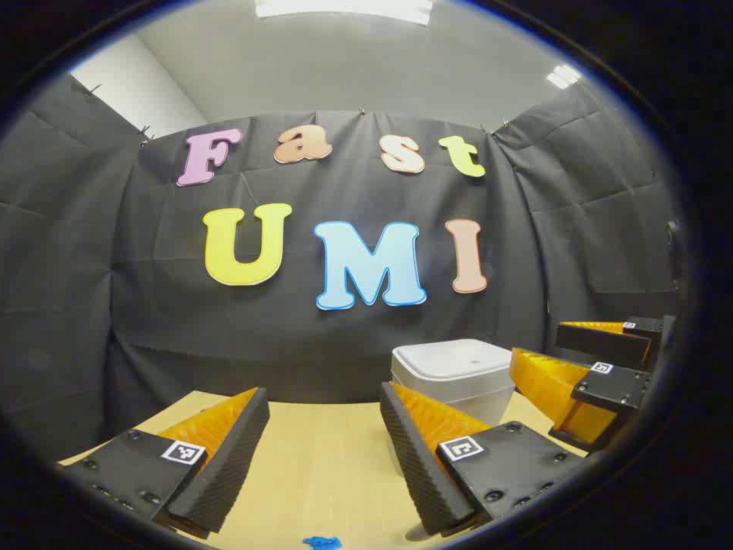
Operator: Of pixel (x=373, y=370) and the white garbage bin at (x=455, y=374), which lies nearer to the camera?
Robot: the white garbage bin at (x=455, y=374)
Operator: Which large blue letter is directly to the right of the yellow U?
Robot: The letter M
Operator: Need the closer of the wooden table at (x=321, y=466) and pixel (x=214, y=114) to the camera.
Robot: the wooden table at (x=321, y=466)
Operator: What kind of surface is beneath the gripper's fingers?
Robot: A light wooden tabletop
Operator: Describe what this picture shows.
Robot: A fisheye view shows black and orange gripper fingers over a table with a white container, in front of a dark curtain decorated with colourful letters.
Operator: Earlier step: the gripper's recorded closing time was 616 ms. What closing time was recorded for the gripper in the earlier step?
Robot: 616 ms
